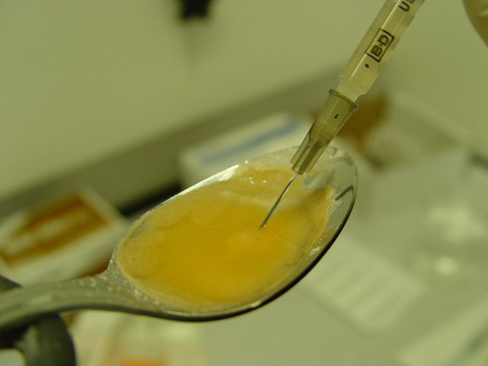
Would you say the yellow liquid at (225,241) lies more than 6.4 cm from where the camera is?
yes
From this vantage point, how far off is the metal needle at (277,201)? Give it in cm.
13
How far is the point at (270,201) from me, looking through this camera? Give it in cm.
14
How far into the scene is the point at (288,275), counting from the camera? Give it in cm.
12
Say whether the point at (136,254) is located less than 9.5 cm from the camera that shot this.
no
